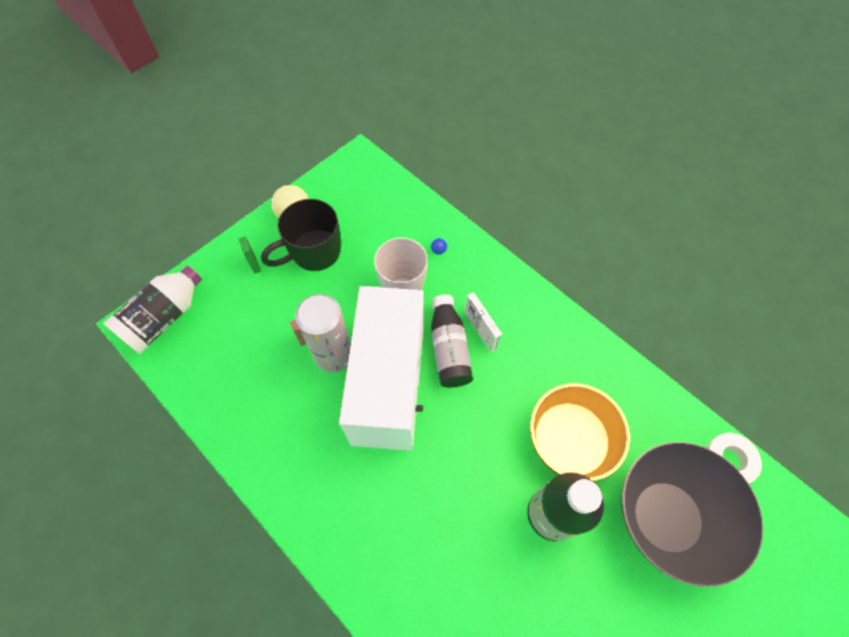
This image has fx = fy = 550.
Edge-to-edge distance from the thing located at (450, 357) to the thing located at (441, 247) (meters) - 0.084 m
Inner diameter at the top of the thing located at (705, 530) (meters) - 0.149 m
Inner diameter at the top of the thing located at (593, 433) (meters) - 0.114 m
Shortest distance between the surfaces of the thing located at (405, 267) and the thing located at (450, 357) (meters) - 0.021 m
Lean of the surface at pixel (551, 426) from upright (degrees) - 90 degrees
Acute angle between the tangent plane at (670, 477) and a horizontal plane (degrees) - 49 degrees
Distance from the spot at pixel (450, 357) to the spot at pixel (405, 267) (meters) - 0.161 m
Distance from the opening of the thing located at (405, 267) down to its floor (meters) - 0.087 m
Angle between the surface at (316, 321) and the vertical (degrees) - 89 degrees
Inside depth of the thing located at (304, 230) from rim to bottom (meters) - 0.069 m
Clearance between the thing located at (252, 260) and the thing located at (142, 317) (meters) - 0.068 m
